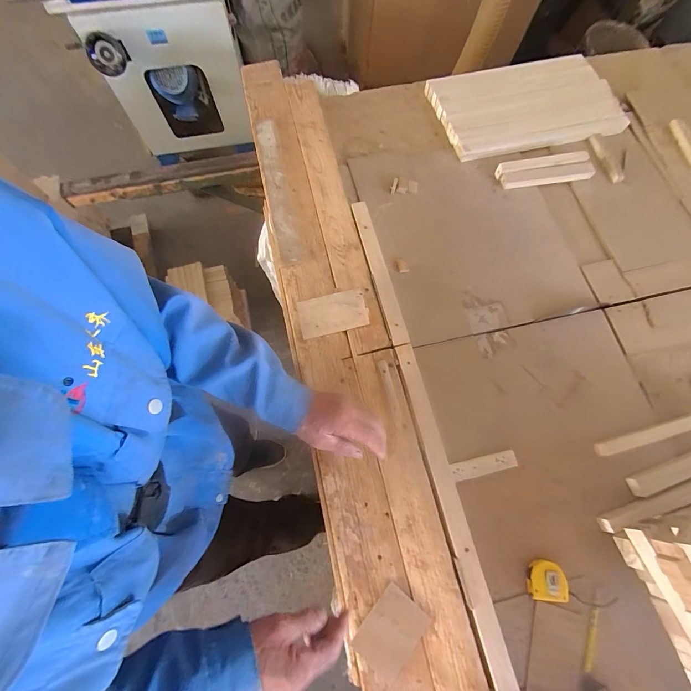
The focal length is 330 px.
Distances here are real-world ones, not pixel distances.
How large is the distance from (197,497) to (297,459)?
29.80 inches

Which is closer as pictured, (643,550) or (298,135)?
(643,550)

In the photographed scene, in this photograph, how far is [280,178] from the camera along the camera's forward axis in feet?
2.469

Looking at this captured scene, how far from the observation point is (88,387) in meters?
0.261

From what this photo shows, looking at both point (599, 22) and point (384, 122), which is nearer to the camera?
point (384, 122)

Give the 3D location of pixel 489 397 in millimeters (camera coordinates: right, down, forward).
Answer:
(274, 100, 634)

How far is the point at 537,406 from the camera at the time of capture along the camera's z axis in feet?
2.062

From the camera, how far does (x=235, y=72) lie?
1277 millimetres

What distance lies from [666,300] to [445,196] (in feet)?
1.676

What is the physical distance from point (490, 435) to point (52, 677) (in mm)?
608

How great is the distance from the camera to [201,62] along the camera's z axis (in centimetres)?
122.1

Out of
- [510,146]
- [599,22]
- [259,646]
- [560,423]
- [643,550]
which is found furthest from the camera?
[599,22]

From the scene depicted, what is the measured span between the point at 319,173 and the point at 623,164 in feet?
2.371

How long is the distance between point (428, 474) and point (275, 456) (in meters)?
0.896

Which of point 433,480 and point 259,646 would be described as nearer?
point 259,646

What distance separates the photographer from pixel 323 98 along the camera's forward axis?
0.954 m

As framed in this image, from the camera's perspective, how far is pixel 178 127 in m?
1.419

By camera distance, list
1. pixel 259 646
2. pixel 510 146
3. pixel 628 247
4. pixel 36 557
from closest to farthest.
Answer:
pixel 36 557 < pixel 259 646 < pixel 628 247 < pixel 510 146

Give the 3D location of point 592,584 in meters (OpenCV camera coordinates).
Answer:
(0.387, 0.375, 0.522)

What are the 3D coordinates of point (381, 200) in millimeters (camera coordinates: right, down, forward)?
(84, -334, 766)

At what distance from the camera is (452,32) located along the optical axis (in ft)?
4.524

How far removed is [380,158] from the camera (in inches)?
31.92

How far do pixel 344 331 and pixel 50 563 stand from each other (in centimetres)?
51.6
